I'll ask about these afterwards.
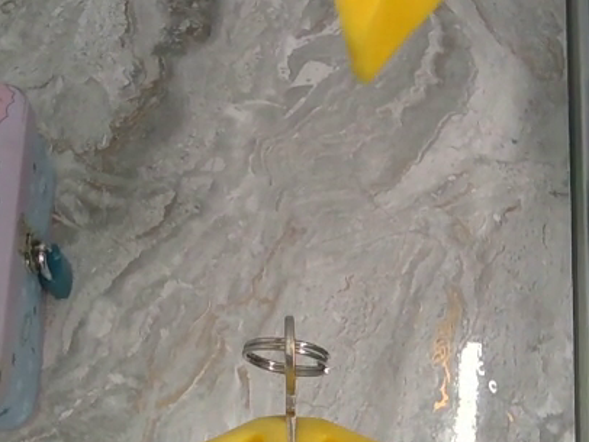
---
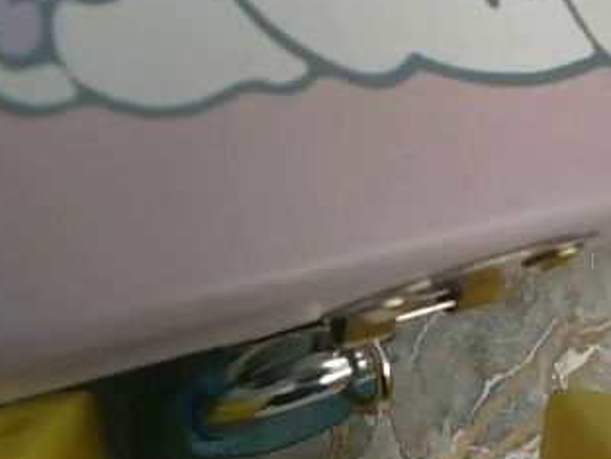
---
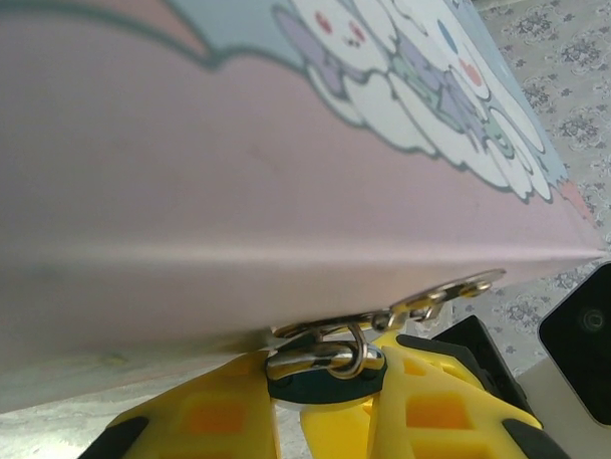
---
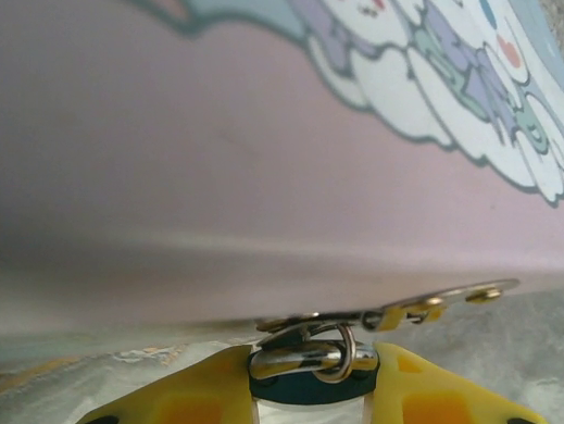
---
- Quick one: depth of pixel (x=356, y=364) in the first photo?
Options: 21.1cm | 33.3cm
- 33.3cm
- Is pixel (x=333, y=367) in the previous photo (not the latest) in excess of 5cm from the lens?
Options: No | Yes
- Yes
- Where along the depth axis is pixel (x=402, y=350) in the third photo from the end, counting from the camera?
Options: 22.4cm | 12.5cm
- 12.5cm
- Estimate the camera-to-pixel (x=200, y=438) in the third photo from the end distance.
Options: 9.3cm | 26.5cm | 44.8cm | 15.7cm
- 9.3cm
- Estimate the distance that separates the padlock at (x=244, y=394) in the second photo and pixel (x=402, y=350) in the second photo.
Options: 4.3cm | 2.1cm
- 4.3cm
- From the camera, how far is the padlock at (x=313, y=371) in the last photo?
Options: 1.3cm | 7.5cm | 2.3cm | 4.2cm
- 7.5cm
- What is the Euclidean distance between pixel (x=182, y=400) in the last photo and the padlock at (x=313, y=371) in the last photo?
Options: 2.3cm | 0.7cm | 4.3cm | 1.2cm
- 2.3cm
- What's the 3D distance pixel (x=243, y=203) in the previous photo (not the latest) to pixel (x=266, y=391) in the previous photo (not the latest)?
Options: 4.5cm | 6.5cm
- 4.5cm
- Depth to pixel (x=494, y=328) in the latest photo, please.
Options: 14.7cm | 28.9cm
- 28.9cm
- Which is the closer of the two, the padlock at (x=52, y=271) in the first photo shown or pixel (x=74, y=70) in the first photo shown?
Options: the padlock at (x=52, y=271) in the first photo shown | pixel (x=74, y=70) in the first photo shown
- the padlock at (x=52, y=271) in the first photo shown
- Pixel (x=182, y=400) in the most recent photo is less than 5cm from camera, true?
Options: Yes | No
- No
